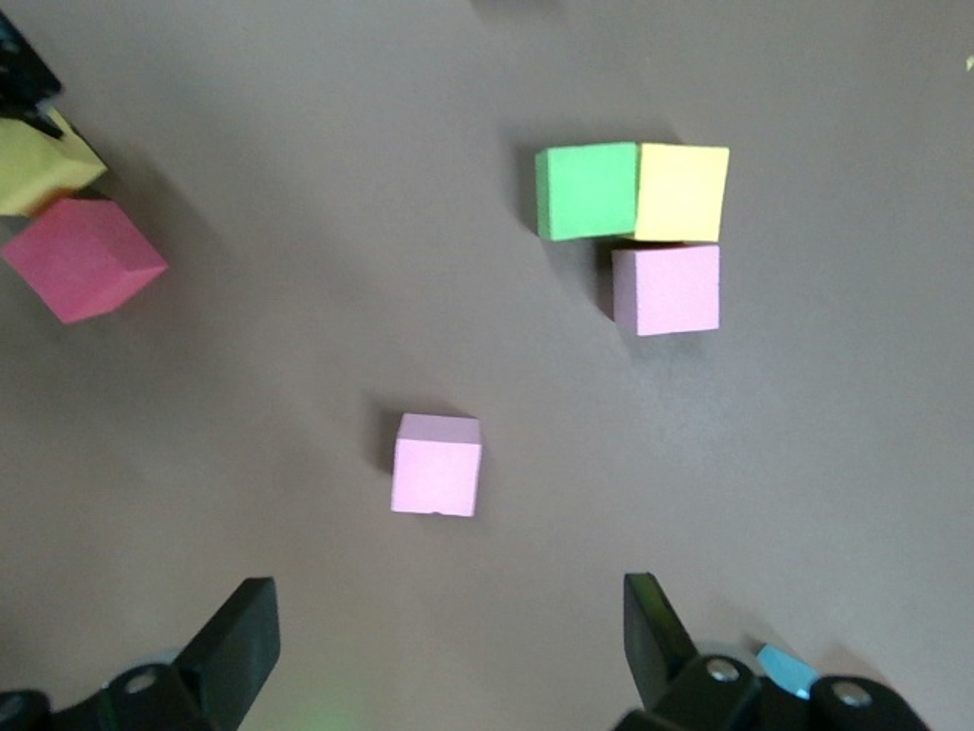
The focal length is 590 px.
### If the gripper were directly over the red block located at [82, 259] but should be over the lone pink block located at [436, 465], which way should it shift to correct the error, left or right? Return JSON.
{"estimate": "right"}

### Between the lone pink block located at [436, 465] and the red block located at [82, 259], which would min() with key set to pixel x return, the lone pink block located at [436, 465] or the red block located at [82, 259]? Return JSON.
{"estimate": "the red block"}

